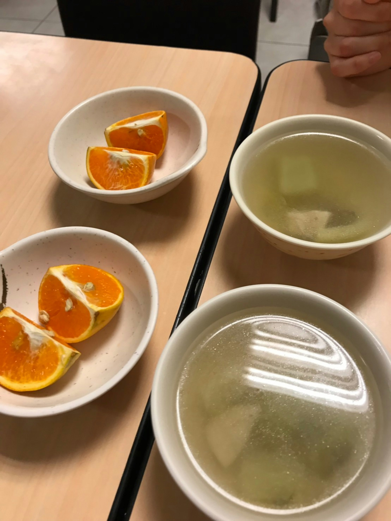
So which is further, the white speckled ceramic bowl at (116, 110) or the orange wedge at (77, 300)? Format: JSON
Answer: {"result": "white speckled ceramic bowl"}
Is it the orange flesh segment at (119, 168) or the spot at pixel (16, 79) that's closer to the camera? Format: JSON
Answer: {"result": "orange flesh segment at (119, 168)"}
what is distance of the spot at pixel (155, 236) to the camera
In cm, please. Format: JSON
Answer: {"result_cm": 43.7}
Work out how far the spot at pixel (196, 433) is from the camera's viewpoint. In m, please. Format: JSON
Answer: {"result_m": 0.326}
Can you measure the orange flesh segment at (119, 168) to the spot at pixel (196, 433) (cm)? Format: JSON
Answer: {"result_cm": 22.3}
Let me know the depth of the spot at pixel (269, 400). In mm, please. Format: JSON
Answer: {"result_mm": 338}
